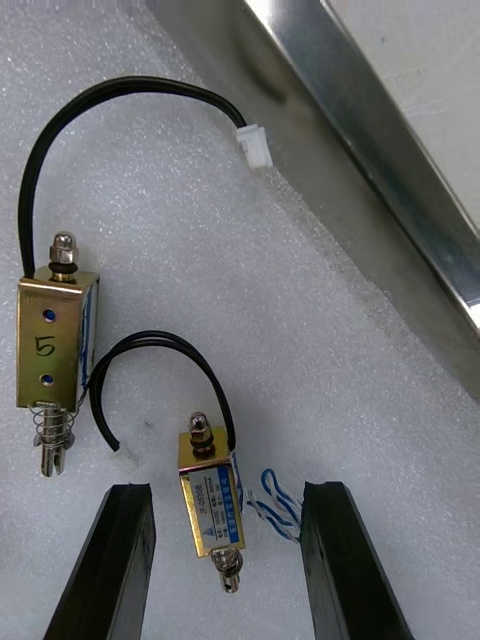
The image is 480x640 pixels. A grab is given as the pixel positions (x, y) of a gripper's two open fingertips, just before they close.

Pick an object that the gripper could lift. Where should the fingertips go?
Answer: [[152, 514], [274, 494]]

